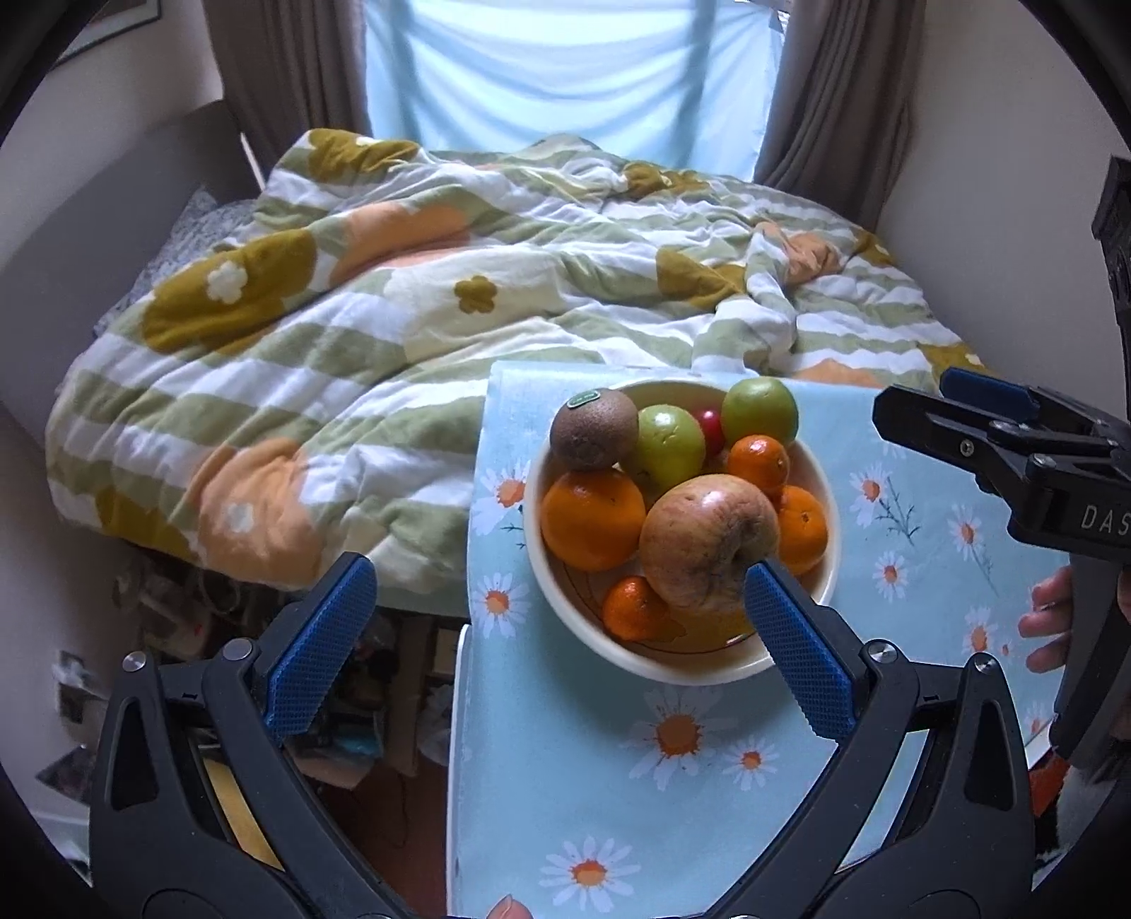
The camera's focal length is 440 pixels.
The real-world width of the kiwi is close to 2 in.
When the white bowl and the flowered quilt @ (284, 406) are compared by camera distance, the farther is the flowered quilt.
